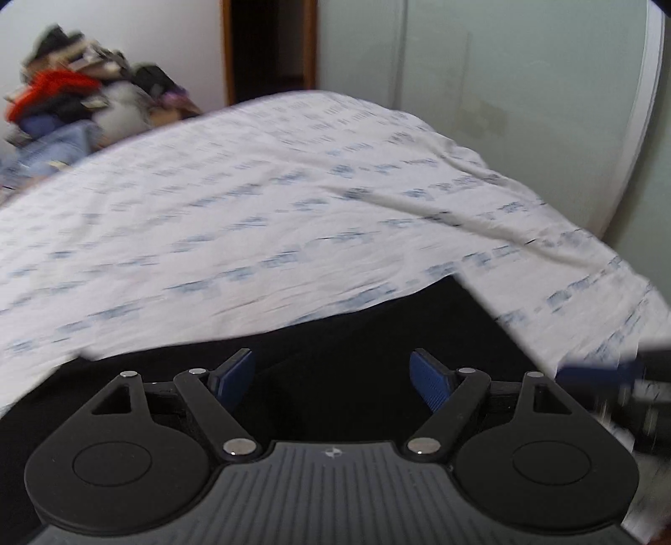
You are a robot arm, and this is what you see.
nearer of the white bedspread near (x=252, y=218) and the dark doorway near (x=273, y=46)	the white bedspread
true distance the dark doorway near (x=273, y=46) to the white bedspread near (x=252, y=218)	387.1 cm
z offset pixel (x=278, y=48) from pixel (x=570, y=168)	255.6 cm
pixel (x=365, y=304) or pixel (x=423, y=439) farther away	pixel (x=365, y=304)
